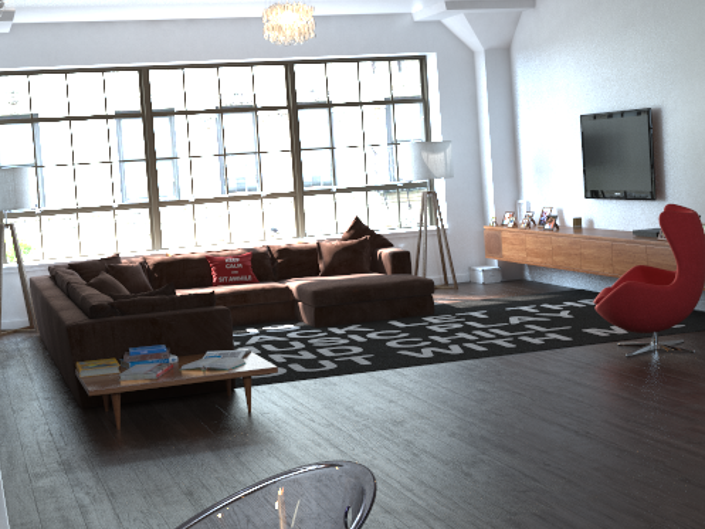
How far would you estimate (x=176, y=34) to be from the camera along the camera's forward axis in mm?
12892

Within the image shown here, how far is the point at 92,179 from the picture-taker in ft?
42.9

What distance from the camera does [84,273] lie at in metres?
11.6

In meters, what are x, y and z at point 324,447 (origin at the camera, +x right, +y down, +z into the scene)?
(-0.14, 0.95, 6.58)

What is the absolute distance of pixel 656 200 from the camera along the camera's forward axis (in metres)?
11.0

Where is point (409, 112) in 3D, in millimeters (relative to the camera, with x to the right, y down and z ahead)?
(638, -1703, 14047)

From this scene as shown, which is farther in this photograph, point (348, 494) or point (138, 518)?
point (138, 518)

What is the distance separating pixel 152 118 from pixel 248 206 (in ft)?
4.54

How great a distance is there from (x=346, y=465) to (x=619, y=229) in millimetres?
10015

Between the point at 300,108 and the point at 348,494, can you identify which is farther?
the point at 300,108

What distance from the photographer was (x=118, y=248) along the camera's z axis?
1324 centimetres

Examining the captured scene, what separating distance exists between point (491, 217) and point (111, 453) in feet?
25.2

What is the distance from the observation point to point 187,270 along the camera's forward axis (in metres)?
12.0

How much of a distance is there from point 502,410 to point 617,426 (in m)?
0.80

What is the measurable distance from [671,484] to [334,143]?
29.1ft

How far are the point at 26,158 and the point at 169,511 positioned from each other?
7984 millimetres

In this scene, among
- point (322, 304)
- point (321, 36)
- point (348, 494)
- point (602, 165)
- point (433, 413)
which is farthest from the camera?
point (321, 36)

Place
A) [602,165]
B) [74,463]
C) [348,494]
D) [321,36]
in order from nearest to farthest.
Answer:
[348,494] → [74,463] → [602,165] → [321,36]

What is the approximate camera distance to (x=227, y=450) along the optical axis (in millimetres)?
6683

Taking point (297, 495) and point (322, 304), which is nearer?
point (297, 495)

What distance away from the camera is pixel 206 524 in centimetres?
218

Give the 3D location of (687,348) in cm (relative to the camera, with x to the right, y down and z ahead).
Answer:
(234, 59, 872)

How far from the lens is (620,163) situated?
37.5 ft
